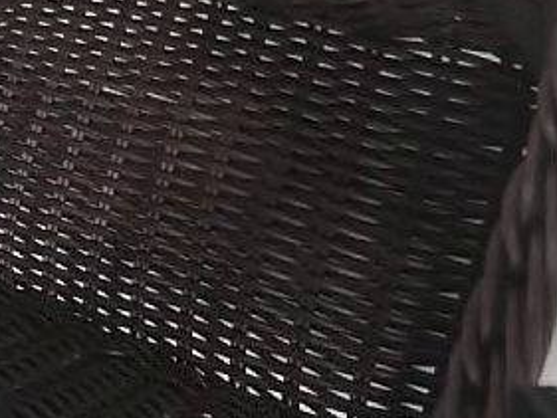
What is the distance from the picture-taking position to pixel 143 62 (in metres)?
0.377

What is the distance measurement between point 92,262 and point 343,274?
0.095 meters

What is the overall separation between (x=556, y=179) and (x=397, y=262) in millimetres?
123

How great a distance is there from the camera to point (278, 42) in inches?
14.00

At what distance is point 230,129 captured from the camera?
353 millimetres

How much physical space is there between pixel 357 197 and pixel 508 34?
0.070m

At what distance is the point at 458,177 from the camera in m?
0.321

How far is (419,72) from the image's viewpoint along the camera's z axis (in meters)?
0.332

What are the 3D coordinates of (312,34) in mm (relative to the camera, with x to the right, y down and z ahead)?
(12, -60, 349)

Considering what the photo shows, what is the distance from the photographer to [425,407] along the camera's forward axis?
303 mm

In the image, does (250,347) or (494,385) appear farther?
(250,347)

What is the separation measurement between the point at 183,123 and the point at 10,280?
0.088 meters

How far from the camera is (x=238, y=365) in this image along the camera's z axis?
0.329 metres

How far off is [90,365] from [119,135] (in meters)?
0.088

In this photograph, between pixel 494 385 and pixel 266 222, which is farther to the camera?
pixel 266 222

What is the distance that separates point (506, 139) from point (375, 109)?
46 mm

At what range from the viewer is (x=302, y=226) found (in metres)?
0.333

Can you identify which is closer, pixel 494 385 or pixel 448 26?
pixel 494 385

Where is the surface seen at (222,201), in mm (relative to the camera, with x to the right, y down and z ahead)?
(-19, -3, 348)

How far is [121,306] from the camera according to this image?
13.85 inches

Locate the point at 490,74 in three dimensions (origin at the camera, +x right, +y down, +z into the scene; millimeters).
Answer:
(67, -42, 323)

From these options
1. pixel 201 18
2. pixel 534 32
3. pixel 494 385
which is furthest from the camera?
pixel 201 18

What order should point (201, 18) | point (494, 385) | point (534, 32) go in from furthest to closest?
point (201, 18)
point (534, 32)
point (494, 385)
